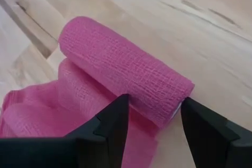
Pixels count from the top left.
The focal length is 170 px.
Prompt: does the gripper's pointing line pass within 1 centimeter of the roll near (x=124, y=68)
Yes or no?
Response: no

Prompt: What depth would a depth sensor at the camera report for the roll near (x=124, y=68)? Round it.
Response: 11 centimeters

